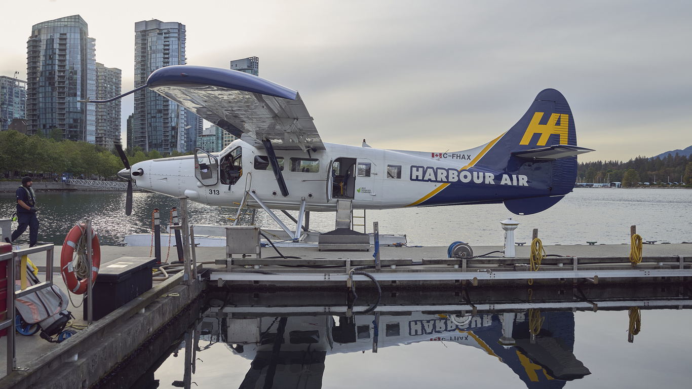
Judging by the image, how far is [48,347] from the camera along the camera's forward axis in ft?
12.1

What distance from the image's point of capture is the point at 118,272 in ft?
15.2

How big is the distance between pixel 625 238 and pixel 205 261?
2356 centimetres

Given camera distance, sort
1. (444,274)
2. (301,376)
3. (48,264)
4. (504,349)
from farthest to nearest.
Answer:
(444,274) > (504,349) > (301,376) > (48,264)

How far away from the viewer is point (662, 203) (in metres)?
55.1

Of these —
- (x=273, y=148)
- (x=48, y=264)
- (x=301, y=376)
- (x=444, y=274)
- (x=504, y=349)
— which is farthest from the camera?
(x=273, y=148)

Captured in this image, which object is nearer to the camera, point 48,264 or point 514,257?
point 48,264

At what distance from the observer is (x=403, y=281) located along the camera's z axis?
803 centimetres

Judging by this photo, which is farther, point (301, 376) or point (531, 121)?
point (531, 121)

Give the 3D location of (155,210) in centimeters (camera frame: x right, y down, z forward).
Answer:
(-342, 30, 720)

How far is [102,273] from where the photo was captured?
4555 mm

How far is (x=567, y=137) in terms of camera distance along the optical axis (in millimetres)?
10648

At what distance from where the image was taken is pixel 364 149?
10.2 meters

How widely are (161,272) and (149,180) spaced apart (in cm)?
454

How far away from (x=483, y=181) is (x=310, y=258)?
5066 mm

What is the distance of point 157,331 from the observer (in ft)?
17.5

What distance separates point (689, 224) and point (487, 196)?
1149 inches

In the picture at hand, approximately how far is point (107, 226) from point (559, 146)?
20.9 meters

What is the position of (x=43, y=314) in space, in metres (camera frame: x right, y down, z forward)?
(-2.86, 1.13, 3.79)

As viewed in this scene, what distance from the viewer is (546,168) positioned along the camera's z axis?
10.5m

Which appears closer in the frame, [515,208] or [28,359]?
[28,359]

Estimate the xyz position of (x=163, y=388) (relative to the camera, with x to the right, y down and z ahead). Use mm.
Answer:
(-2002, 2130, 4402)

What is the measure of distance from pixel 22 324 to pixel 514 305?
7.42 metres
